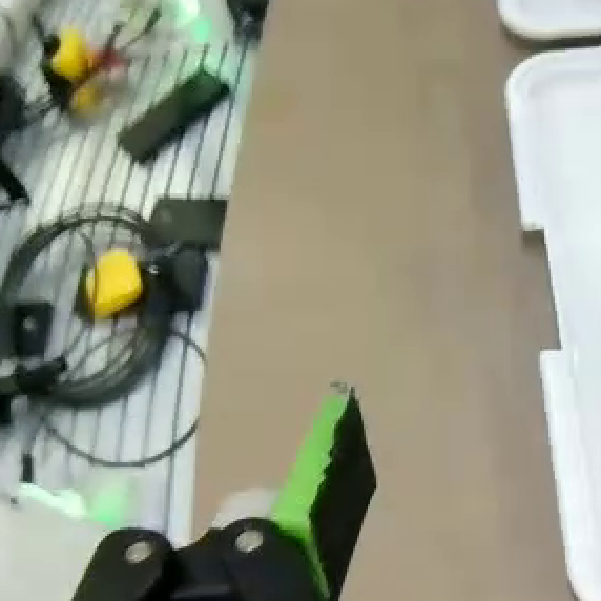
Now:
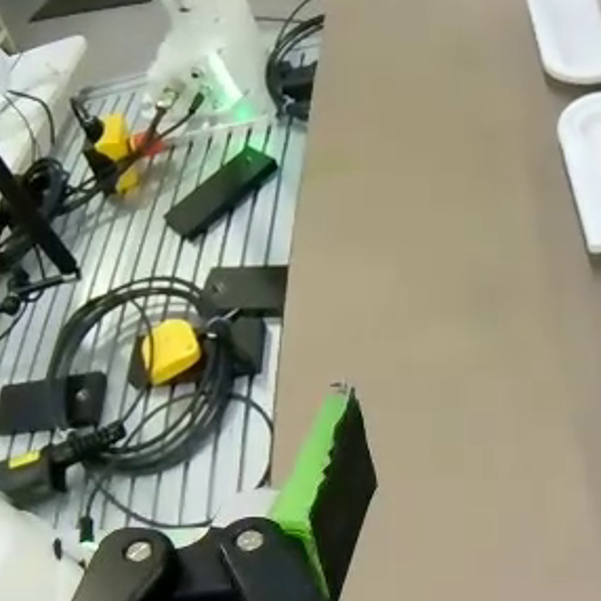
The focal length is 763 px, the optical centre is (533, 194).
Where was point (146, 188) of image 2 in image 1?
[100, 104]
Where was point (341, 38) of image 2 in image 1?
out of view
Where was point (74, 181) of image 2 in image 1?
[31, 95]
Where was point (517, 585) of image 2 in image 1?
[421, 568]
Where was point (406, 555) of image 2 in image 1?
hidden
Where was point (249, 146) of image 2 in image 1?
[203, 65]
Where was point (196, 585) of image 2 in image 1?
on the gripper
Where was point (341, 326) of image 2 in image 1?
[271, 285]
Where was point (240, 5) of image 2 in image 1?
out of view
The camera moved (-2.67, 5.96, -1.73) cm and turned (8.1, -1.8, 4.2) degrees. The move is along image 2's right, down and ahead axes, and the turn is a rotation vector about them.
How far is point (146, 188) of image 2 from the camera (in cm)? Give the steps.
Same point in image 1: (100, 104)
Lens distortion: too large to triangulate
Depth by eye: about 94.0 cm
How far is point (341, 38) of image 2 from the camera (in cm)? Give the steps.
Same point in image 1: out of view, so can't triangulate
Depth by eye: about 85.5 cm
